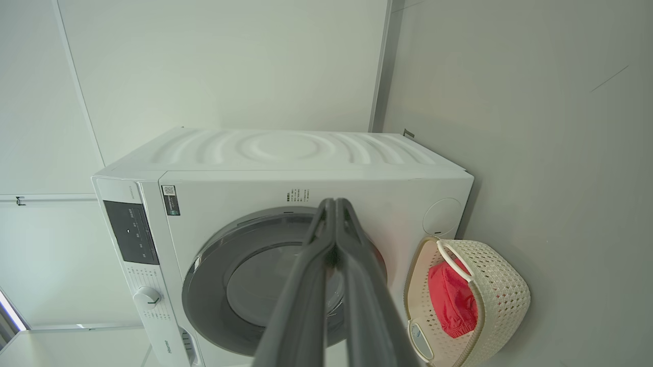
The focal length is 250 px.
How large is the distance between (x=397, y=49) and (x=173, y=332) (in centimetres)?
132.7

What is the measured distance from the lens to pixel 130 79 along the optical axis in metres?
0.93

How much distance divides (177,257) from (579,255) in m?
0.77

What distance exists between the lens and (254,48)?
0.95 m

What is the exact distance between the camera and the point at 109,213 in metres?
0.49

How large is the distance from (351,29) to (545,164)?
0.84 metres

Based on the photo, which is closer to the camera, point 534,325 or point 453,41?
point 534,325

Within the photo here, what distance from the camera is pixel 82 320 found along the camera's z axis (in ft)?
4.29

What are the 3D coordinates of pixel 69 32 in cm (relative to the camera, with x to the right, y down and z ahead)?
(-93.3, -61.2, 83.2)

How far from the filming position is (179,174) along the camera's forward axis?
0.50 metres

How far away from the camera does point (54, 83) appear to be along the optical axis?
874 mm

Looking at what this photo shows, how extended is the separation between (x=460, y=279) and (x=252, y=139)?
0.62 metres

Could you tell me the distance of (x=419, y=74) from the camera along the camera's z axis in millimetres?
913

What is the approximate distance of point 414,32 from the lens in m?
0.95

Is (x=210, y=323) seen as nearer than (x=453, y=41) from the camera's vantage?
Yes

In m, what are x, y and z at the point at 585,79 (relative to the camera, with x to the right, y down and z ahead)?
(0.424, -0.201, 0.383)

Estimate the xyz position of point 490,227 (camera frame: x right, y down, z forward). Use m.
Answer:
(0.385, 0.061, 0.578)

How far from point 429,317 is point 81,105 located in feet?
4.72

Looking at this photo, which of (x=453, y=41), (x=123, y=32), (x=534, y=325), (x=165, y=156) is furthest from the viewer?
(x=123, y=32)

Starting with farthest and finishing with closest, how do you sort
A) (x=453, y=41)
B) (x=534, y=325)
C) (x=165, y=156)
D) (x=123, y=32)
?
(x=123, y=32)
(x=453, y=41)
(x=165, y=156)
(x=534, y=325)

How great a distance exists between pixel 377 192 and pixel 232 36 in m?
0.84

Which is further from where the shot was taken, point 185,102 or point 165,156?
point 185,102

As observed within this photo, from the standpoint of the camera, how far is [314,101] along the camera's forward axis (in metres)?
1.06
